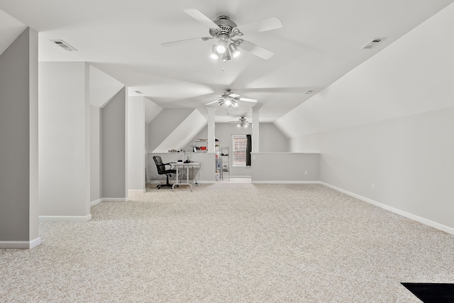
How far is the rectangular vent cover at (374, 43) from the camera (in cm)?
343.4
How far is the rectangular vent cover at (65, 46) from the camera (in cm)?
351.2
